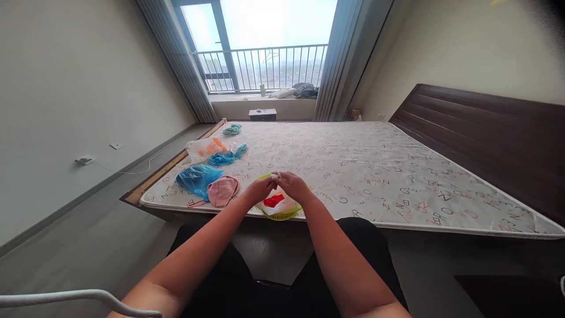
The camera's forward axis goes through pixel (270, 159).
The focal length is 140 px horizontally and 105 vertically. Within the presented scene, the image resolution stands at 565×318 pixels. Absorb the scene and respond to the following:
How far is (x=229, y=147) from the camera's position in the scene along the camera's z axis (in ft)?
3.980

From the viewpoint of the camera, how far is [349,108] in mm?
2340

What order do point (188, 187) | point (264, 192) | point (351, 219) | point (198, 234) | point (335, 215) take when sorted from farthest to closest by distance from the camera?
point (188, 187), point (335, 215), point (351, 219), point (264, 192), point (198, 234)

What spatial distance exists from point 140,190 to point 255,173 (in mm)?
734

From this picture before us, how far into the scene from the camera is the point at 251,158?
1122 millimetres

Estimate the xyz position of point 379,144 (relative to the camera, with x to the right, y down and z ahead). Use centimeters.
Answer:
(100.5, -19.0, 126.5)

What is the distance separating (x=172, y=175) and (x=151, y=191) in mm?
174

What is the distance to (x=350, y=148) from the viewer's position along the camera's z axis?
3.973ft

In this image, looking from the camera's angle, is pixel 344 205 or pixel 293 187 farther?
pixel 344 205

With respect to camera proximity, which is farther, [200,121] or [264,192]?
[200,121]

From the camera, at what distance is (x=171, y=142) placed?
2275 mm

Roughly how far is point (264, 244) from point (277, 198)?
58.9 centimetres

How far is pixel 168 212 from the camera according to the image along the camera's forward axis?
112.2 centimetres

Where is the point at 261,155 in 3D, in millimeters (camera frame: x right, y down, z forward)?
(-82, -39, 1137)

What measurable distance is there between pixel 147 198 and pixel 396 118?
97.66 inches

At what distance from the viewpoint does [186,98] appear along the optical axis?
2.318m

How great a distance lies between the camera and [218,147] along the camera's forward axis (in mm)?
1159

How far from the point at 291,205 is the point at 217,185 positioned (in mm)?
494

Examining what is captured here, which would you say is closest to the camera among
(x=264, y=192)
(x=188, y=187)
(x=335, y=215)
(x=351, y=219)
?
(x=264, y=192)

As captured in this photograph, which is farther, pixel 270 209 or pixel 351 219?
pixel 351 219

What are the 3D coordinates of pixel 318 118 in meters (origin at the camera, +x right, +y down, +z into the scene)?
(0.841, -0.975, 2.452)

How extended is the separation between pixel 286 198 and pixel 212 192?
499 millimetres

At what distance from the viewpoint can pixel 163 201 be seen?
81.0 centimetres
